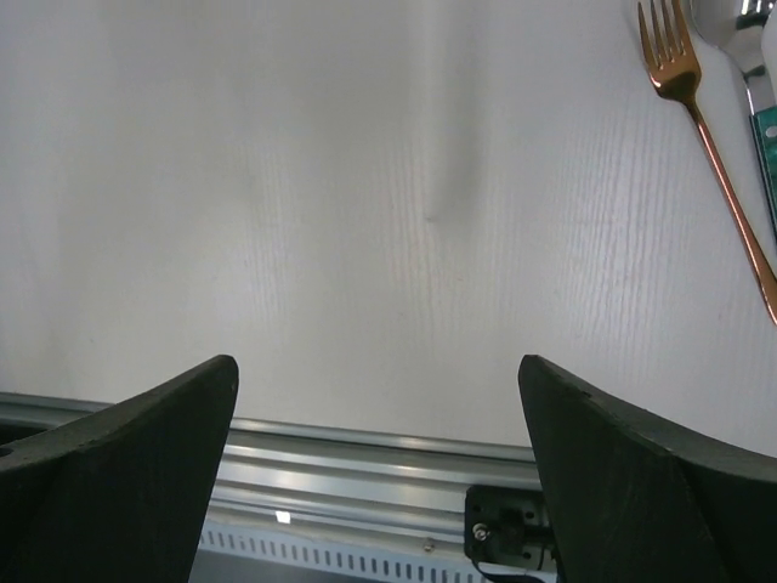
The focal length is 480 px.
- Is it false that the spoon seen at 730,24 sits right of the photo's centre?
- No
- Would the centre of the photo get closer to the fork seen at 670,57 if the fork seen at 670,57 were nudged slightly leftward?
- Yes
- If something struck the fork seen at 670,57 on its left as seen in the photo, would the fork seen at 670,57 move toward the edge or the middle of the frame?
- The edge
